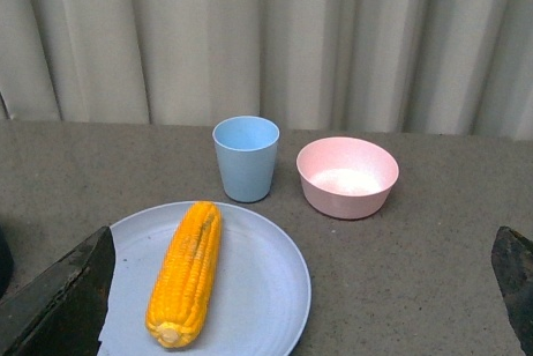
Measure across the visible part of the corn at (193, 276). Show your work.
Actual size: about 4.6 cm
Edges: (161, 268), (212, 281)
Size in the image = sqrt((212 - 161)^2 + (281 - 268)^2) = 53 px
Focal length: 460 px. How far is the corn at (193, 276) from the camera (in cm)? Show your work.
Depth = focal length * actual size / size in the image = 460 * 4.6 / 53 = 39.9 cm
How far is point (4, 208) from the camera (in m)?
0.550
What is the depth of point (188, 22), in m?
0.635
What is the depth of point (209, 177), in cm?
60.6
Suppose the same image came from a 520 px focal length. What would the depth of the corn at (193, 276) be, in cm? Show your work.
Depth = focal length * actual size / size in the image = 520 * 4.6 / 53 = 45.1 cm
